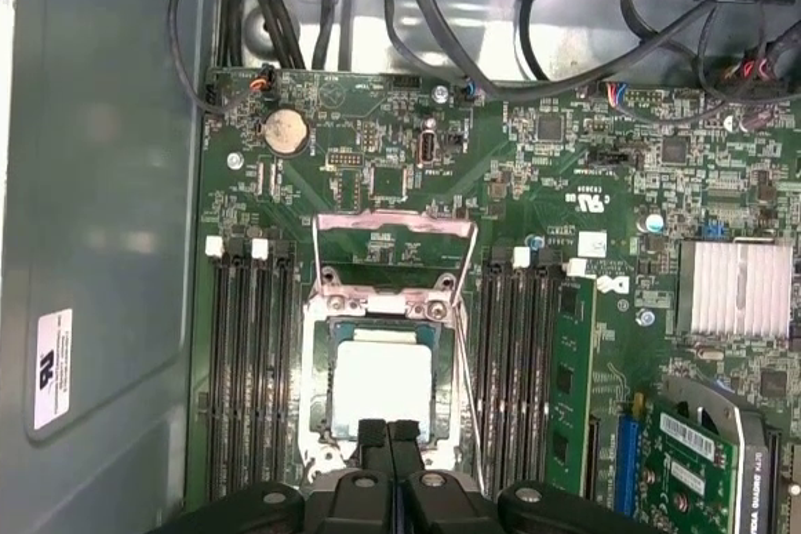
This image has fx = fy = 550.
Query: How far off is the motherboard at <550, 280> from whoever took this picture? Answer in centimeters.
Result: approx. 24.9 cm
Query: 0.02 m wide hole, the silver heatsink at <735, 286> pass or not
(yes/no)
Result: no
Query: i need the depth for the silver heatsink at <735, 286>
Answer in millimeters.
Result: approx. 242 mm
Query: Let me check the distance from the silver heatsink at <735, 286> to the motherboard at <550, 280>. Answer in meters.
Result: approx. 0.081 m
